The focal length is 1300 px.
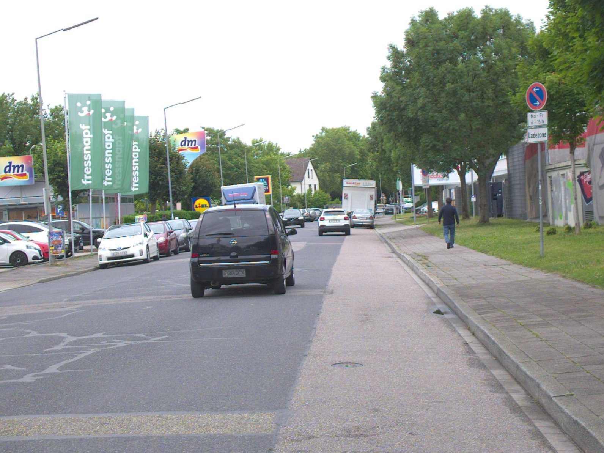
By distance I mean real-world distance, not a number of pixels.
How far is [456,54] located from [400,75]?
146 inches

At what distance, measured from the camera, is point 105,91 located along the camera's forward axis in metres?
54.2

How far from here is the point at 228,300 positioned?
71.5ft

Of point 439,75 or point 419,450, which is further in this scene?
point 439,75

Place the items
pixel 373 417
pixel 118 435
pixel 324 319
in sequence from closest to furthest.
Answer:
pixel 118 435 < pixel 373 417 < pixel 324 319

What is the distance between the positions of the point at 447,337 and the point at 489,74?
44.0 m

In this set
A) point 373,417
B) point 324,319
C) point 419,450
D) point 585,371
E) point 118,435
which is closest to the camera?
point 419,450

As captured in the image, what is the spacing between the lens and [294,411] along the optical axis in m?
9.67

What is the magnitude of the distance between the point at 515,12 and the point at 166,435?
179 feet

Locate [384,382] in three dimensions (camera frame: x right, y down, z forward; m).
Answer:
(0.71, 1.35, 11.34)

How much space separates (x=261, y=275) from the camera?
22.0m

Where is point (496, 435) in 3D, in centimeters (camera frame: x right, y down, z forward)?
(131, 140, 882)

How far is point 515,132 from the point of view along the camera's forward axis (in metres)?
60.5

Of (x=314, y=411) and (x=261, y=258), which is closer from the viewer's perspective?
(x=314, y=411)

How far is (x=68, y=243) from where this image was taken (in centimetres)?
4772

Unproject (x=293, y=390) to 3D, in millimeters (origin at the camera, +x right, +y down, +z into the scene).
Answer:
(-70, 1356, 10824)

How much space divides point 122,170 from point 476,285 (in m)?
37.1

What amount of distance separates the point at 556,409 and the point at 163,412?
292cm

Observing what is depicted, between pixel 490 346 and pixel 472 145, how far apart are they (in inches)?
1919

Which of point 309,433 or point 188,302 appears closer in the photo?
point 309,433

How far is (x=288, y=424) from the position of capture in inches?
349

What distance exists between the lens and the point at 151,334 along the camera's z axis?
16.4 metres

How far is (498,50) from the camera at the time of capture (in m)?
58.8
